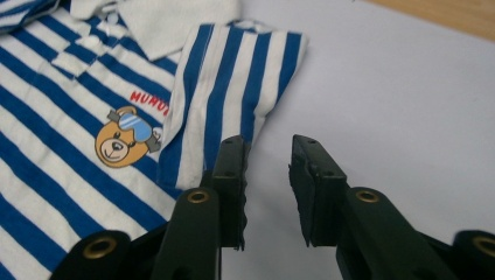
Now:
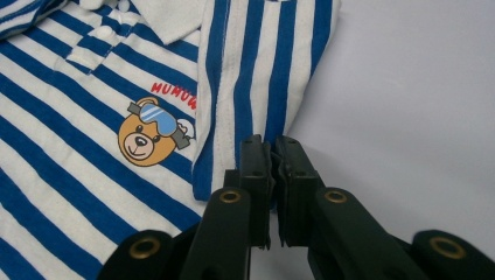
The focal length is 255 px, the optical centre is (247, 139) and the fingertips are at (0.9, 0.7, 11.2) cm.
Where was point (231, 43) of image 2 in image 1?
[209, 61]
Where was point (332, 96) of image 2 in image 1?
[293, 121]
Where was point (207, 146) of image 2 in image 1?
[174, 145]
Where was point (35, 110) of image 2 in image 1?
[15, 109]
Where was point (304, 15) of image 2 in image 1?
[275, 48]
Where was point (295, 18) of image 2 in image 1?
[268, 50]
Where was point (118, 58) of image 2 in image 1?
[103, 68]
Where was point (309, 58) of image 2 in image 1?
[277, 87]
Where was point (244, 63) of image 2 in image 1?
[219, 79]
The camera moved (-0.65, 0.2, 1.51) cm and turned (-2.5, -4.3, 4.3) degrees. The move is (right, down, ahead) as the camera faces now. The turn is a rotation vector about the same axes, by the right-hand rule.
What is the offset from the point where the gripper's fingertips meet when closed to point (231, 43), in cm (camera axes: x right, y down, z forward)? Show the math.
In image 1: (209, 61)
Lens distortion: small
Without the rotation = (209, 61) rotated by (2.5, 4.3, -4.3) degrees = (222, 52)
Shift in x = 222 - 231 = -9 px, too small to triangulate
Depth by eye: about 12.6 cm
Right of the camera = (x - centre x) * depth / focal length = (231 - 247) * 12.6 / 255 = -0.8 cm
Down from the camera = (y - centre y) * depth / focal length = (43 - 139) * 12.6 / 255 = -4.7 cm
Offset = (right, down, depth) - fingertips = (-0.8, -4.7, 12.6) - (0.9, 0.7, 11.2) = (-1.7, -5.4, 1.4) cm
Is that point where the fingertips would close? no
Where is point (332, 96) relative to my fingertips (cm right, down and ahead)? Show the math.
In image 1: (293, 121)
Lens distortion: small
Without the rotation = (293, 121) rotated by (2.5, 4.3, -4.3) degrees = (311, 105)
Shift in x = 311 - 332 = -21 px
Pixels from centre = 311 - 247 = 64 px
Depth = (focal length * move right - pixels from centre * move ahead) / shift = (255 * (-0.65) - 64 * 1.51) / (-21) = (-165.75 - 96.64) / (-21) = -262.39 / (-21) = 12.5 cm
Right of the camera = (x - centre x) * depth / focal length = (332 - 247) * 12.5 / 255 = 4.2 cm
Down from the camera = (y - centre y) * depth / focal length = (96 - 139) * 12.5 / 255 = -2.1 cm
Offset = (right, down, depth) - fingertips = (4.2, -2.1, 12.5) - (0.9, 0.7, 11.2) = (3.3, -2.8, 1.3) cm
Is that point where the fingertips would close? no
